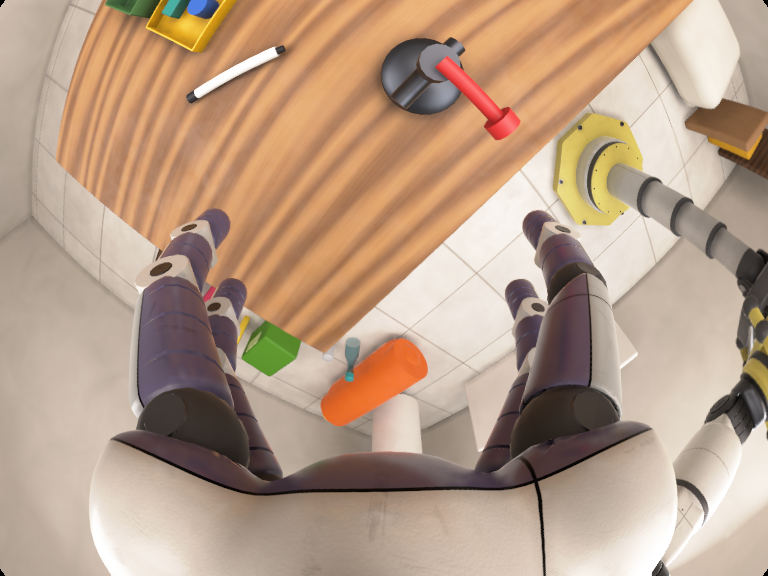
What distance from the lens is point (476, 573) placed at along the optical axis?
2.1 cm

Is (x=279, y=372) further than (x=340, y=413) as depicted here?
Yes

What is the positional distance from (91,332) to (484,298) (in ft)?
8.467

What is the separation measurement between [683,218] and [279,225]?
1171 mm

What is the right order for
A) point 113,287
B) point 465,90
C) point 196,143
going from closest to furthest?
point 465,90 < point 196,143 < point 113,287

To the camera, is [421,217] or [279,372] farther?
[279,372]

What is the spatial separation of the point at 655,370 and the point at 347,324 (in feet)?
5.802

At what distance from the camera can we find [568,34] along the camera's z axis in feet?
0.744

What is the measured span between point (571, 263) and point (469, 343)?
1693mm

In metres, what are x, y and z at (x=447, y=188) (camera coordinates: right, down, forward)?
(0.089, -0.140, 0.380)

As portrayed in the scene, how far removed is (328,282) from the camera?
0.473 m

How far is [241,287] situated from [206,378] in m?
0.160

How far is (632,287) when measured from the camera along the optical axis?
145.3 cm

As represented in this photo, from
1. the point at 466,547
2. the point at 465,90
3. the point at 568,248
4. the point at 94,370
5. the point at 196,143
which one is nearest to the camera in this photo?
the point at 466,547

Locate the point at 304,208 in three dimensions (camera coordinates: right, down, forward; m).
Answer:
(-0.116, -0.116, 0.397)

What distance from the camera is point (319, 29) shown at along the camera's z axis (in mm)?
249

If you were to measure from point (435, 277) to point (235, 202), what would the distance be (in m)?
1.148

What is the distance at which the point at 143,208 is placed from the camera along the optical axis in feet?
1.238

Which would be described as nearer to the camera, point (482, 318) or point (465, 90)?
point (465, 90)

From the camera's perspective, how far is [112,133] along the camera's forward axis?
28.7 cm

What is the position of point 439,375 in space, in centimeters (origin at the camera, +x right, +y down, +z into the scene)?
(38.3, 60.3, 189.0)

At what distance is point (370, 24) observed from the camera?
9.76 inches

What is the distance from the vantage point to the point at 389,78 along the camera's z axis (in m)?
0.277
